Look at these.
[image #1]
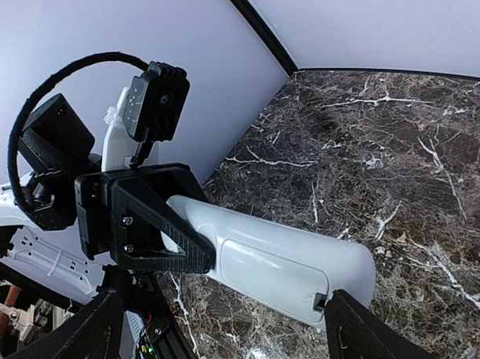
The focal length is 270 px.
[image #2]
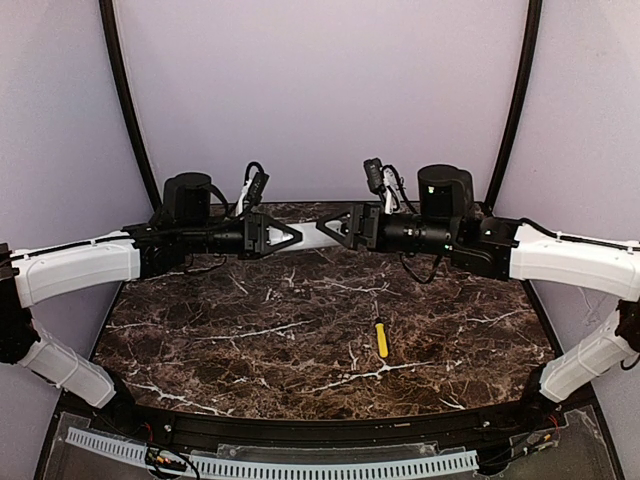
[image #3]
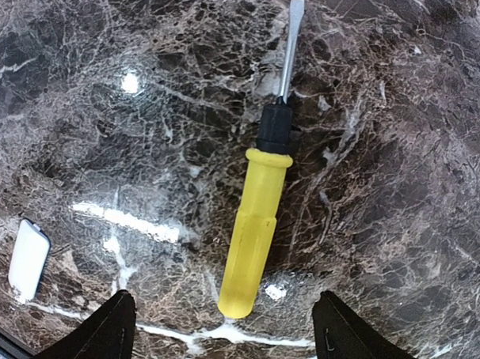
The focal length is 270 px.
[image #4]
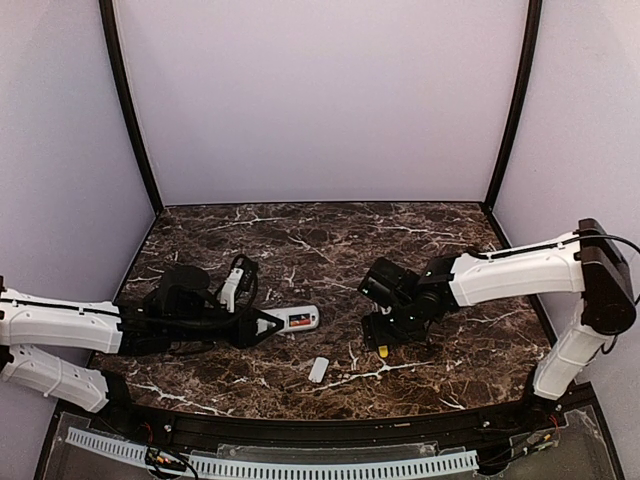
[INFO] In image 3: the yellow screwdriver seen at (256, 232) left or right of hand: Right
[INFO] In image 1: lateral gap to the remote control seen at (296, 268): Right 0.030 m
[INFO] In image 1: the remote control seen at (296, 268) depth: 0.108 m
